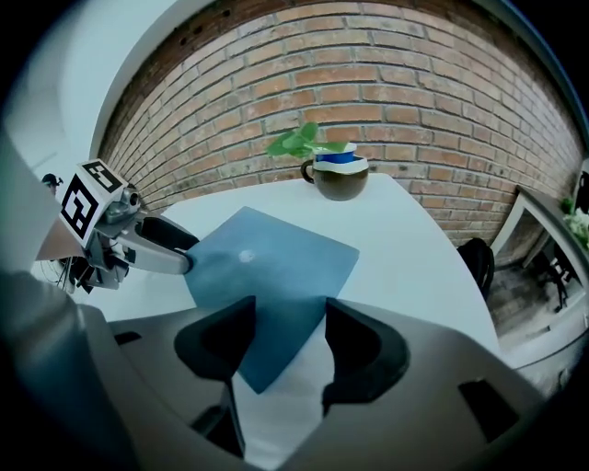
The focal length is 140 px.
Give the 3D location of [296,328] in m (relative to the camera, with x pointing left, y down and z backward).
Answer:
(-0.004, 0.084, -0.105)

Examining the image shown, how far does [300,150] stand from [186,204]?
0.47 m

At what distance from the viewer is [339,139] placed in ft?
1.21

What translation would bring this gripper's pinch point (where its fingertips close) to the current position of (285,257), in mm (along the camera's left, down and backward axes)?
(-1, -28, -28)

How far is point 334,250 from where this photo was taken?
154 mm

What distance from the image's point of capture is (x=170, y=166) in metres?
0.54

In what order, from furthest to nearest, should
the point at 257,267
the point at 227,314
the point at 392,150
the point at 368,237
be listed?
the point at 392,150
the point at 368,237
the point at 257,267
the point at 227,314

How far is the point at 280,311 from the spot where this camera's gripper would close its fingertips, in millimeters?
18

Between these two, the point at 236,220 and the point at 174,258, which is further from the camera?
the point at 236,220

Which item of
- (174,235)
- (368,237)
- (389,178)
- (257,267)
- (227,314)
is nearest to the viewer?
(227,314)

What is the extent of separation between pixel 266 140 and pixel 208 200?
0.898 feet

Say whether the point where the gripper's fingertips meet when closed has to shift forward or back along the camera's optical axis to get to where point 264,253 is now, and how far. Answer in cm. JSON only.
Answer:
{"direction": "forward", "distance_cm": 3.1}

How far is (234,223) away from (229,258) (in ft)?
0.20

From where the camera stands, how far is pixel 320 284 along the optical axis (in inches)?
5.02

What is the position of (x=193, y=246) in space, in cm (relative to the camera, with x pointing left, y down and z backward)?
(15.8, 2.5, -19.8)

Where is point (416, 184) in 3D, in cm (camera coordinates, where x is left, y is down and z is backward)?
(-44.4, -16.9, -38.4)

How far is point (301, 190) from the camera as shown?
0.30 metres

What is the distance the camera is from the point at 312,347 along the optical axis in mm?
86

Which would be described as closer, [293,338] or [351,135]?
[293,338]

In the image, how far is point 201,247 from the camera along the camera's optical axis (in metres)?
0.18

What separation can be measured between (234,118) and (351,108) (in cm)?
37.1

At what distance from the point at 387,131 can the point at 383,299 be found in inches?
18.35

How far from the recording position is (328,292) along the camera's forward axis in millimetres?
124

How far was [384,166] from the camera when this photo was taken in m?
0.38

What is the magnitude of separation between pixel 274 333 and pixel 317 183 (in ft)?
0.76

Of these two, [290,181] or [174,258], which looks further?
[290,181]

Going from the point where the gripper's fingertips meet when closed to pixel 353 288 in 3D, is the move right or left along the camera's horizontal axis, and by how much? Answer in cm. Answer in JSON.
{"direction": "right", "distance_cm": 6.4}
